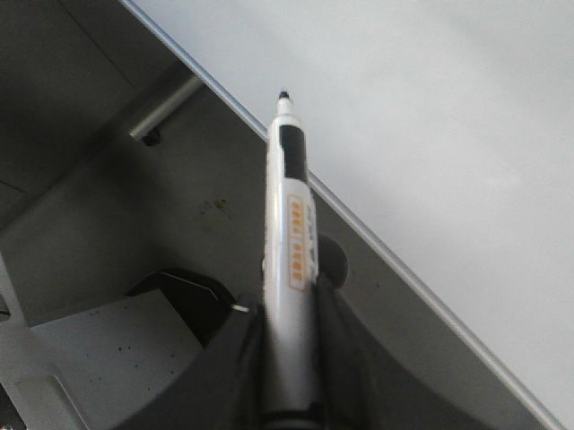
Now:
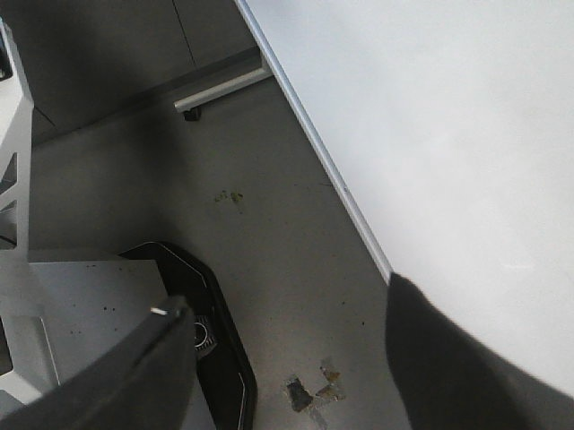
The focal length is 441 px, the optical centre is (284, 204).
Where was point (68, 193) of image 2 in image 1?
[59, 252]
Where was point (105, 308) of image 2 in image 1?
[120, 349]
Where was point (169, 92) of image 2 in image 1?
[123, 125]
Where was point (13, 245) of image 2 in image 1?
[7, 316]
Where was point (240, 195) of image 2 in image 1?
[224, 201]
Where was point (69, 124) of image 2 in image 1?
[38, 187]
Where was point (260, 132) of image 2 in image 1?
[222, 134]
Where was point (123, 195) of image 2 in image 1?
[112, 237]
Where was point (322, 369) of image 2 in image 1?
hidden
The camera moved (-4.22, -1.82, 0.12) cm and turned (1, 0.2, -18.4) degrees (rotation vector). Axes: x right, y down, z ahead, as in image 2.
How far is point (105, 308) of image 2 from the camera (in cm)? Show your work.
Match in image 1: (120, 349)
Lens distortion: small
With the camera's turn undone = (120, 349) rotated by (-1, -0.2, 18.4) degrees = (79, 298)
Disparity in x = 79 − 105 = -26 px
Pixels from centre = 79 − 284 = -205 px
Depth = (focal length × move right − pixels from centre × move ahead) ÷ disparity = (441 × (-4.22) − (-205) × 0.12) ÷ (-26) = (-1861.02 − (-24.6)) ÷ (-26) = -1836.42 ÷ (-26) = 70.6 cm
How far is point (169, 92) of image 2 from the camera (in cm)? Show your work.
Match in image 1: (123, 125)
Lens distortion: small
With the camera's turn undone = (123, 125) rotated by (-1, -0.2, 18.4) degrees = (154, 86)
Disparity in x = 154 − 169 = -15 px
Pixels from centre = 154 − 284 = -130 px
Depth = (focal length × move right − pixels from centre × move ahead) ÷ disparity = (441 × (-4.22) − (-130) × 0.12) ÷ (-15) = (-1861.02 − (-15.6)) ÷ (-15) = -1845.42 ÷ (-15) = 123.0 cm
